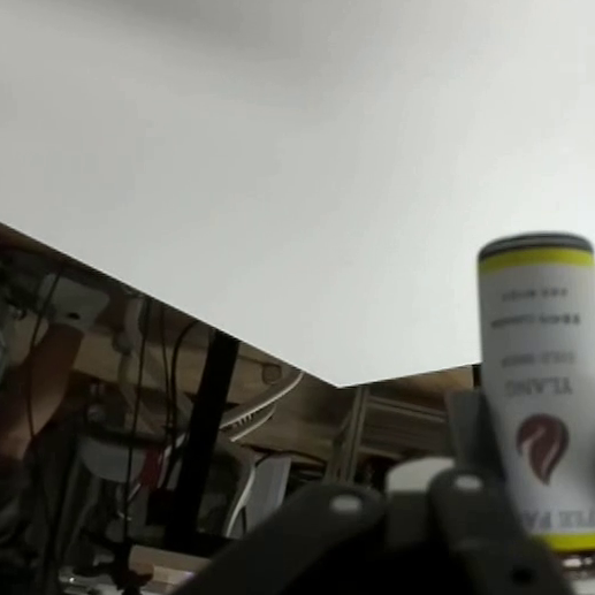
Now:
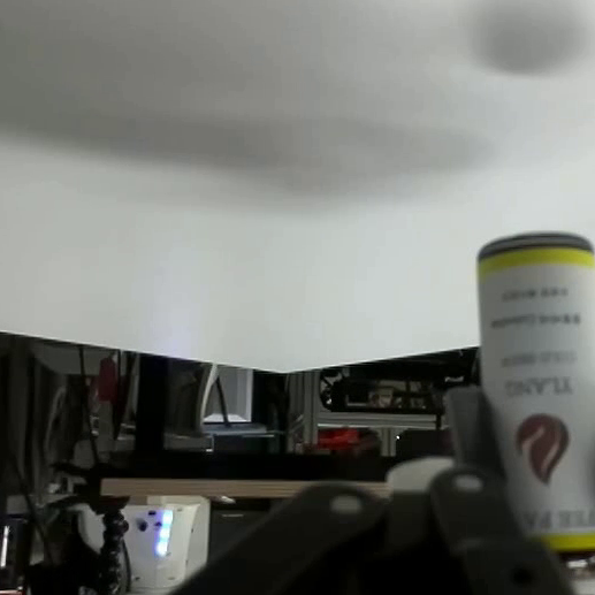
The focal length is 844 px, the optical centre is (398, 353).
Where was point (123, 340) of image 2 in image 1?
[218, 305]
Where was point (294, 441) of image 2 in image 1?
hidden
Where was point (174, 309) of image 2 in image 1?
[271, 261]
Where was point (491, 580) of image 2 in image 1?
on the gripper
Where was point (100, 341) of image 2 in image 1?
[198, 306]
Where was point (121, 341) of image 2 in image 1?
[215, 308]
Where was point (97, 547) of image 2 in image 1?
out of view
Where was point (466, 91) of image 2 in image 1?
out of view
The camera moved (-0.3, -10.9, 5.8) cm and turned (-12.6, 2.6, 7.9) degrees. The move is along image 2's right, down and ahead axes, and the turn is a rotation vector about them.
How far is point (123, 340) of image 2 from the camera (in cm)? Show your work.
Same point in image 1: (218, 305)
Lens distortion: small
Without the rotation = (218, 305) rotated by (12.6, -2.6, -7.9) degrees = (152, 142)
Parallax in y = 142 - 340 = -198 px
Pixels from centre = 142 - 353 = -211 px
Depth = (focal length * move down - pixels from centre * move ahead) / parallax = (844 * (-10.9) - (-211) * 5.8) / (-198) = (-9199.6 - (-1223.8)) / (-198) = -7975.8 / (-198) = 40.3 cm
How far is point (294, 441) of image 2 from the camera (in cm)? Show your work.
Same point in image 1: hidden, so can't triangulate
Depth: about 260.2 cm
